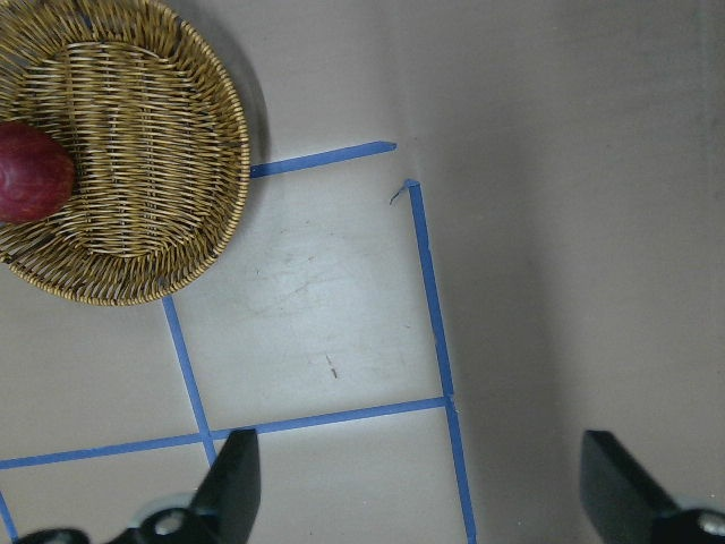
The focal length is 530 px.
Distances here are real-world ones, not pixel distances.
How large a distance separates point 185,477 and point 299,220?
0.283m

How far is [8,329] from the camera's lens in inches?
19.14

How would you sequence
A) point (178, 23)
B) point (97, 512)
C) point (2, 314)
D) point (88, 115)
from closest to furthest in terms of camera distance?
point (178, 23)
point (88, 115)
point (2, 314)
point (97, 512)

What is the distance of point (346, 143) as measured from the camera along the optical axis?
434mm

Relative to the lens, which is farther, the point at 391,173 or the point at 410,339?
the point at 410,339

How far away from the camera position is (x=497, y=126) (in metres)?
0.426

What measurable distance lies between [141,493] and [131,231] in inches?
10.51

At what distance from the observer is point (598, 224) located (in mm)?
444

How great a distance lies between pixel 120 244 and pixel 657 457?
0.521 m

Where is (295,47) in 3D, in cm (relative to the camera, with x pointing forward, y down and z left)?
(41.5, -17.7, 6.1)

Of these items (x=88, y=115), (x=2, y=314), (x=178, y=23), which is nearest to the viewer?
(x=178, y=23)

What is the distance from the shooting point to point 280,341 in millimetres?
479

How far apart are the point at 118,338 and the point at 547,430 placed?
404 millimetres

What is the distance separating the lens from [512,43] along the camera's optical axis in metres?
0.409

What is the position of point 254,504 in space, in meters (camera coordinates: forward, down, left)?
(0.138, 0.061, 0.031)

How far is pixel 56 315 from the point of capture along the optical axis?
48.1cm

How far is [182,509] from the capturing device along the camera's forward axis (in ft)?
0.356

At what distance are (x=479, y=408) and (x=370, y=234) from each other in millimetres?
190

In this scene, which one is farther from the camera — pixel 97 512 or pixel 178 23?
pixel 97 512

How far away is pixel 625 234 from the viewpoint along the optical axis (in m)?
0.446

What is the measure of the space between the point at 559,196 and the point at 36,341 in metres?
0.485

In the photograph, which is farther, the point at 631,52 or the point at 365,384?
the point at 365,384

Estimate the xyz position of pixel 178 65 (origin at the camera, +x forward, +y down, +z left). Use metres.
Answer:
(0.416, -0.163, 0.153)
